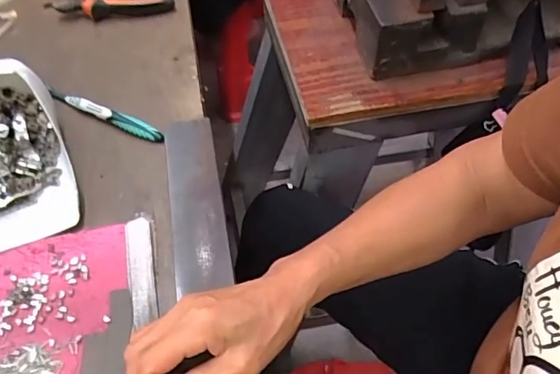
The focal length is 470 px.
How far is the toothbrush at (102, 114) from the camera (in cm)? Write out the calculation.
Opposite edges: (50, 89), (164, 140)
Physical size across the view ~ 13.6 cm
Size in the image = sqrt((164 - 50)**2 + (140 - 89)**2) = 125 px
Distance = focal length * physical size / size in the image = 470 * 13.6 / 125 = 51.1 cm
